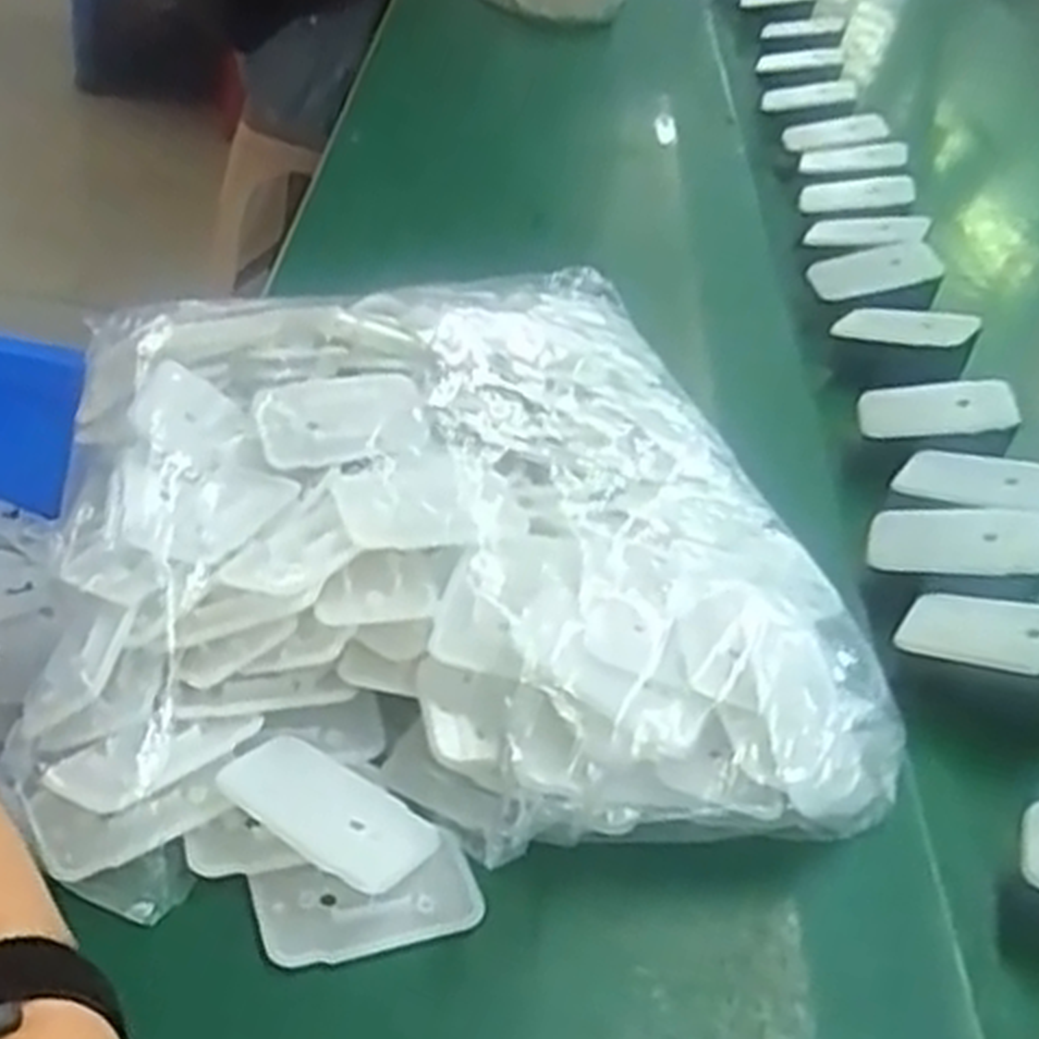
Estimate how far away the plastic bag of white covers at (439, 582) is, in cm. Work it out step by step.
Endpoints: (0, 756), (901, 751)
Actual span ≈ 35.6 cm
Span in the image = sqrt((901 - 0)^2 + (756 - 751)^2) = 901 px
Focal length ≈ 1270 px
Depth = focal length * actual span / span in the image = 1270 * 35.6 / 901 = 50.2 cm
